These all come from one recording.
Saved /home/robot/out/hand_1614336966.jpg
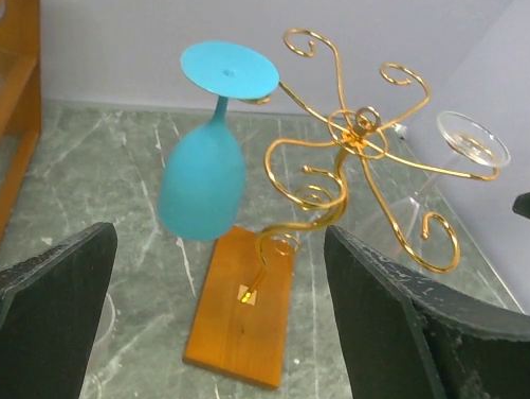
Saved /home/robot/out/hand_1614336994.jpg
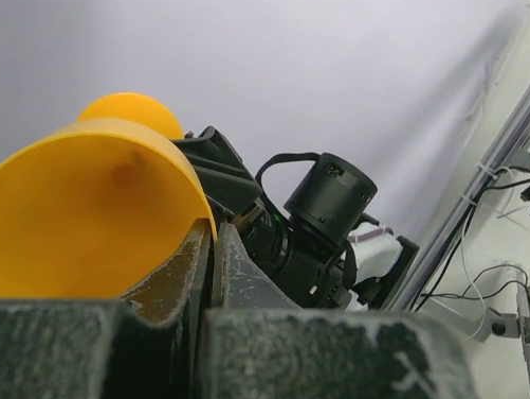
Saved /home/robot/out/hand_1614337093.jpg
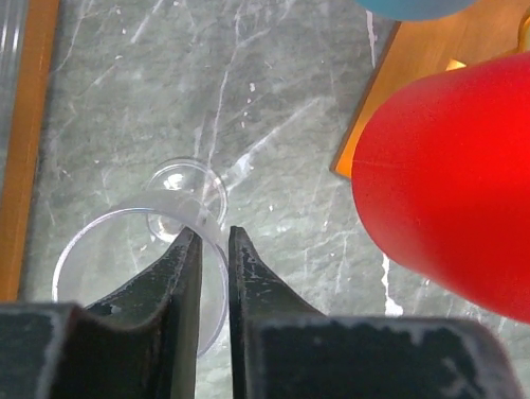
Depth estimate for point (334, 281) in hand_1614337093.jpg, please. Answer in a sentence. The depth is 35.0 centimetres.
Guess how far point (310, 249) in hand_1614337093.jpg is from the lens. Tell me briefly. Looks like 34.5 centimetres.
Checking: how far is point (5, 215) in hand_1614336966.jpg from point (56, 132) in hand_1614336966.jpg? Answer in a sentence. It comes to 18.8 centimetres.
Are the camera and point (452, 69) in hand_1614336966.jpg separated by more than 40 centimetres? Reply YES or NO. YES.
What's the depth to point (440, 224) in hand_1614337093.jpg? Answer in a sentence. Point (440, 224) in hand_1614337093.jpg sits about 11.7 centimetres away.
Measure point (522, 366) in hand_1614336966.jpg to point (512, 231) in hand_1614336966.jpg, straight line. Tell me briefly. Looks like 91.6 centimetres.
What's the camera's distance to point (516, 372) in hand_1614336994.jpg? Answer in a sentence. Point (516, 372) in hand_1614336994.jpg sits about 108.8 centimetres away.
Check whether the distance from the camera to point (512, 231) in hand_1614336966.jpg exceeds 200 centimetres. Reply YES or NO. NO.
